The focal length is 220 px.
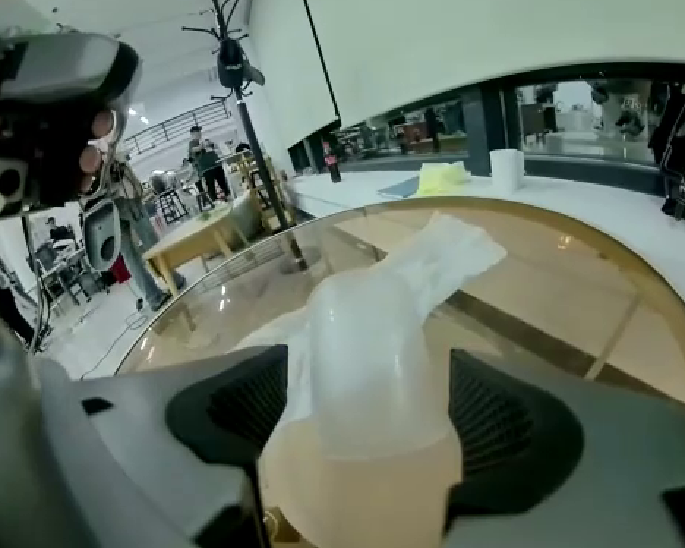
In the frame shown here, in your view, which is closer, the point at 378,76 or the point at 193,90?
the point at 378,76

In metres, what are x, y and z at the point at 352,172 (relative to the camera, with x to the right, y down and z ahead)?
(0.059, -0.729, 1.484)

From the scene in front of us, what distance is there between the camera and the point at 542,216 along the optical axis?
216 millimetres

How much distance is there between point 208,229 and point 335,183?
0.757 metres

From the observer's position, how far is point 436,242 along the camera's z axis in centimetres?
20.4

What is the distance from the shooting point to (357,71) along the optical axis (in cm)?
74.3

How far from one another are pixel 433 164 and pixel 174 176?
6.398 m

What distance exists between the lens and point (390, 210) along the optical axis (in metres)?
0.419

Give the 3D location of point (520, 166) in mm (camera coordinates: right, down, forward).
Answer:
(431, -252, 397)

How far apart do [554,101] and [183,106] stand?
20.996 feet

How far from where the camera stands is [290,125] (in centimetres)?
191.5

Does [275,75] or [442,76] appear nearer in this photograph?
[442,76]

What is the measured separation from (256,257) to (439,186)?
0.509 metres

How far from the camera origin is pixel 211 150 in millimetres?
3671

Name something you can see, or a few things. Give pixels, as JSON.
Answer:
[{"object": "translucent plastic cup", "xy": [362, 384]}]

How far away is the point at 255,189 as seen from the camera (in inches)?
84.16

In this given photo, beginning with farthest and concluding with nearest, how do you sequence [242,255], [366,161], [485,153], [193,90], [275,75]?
[193,90] → [275,75] → [366,161] → [485,153] → [242,255]

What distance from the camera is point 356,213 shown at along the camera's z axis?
0.445 meters
